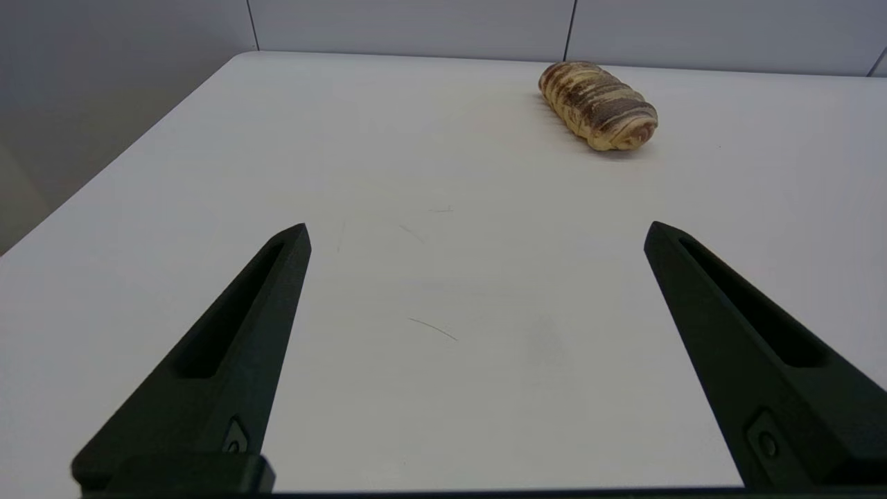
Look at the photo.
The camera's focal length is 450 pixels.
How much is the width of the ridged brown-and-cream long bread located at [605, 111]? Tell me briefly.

Probably around 6.5 cm.

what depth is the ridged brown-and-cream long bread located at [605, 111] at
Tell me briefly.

Somewhere near 39.3 cm.

